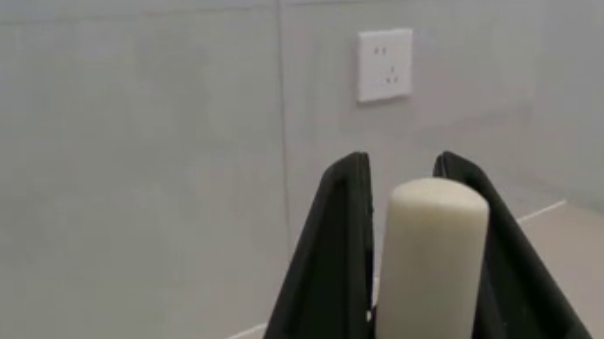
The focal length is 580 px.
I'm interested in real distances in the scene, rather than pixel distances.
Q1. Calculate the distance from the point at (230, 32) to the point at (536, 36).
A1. 497 millimeters

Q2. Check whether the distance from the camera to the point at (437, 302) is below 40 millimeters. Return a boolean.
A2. False

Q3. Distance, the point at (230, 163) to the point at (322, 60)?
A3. 155 millimeters

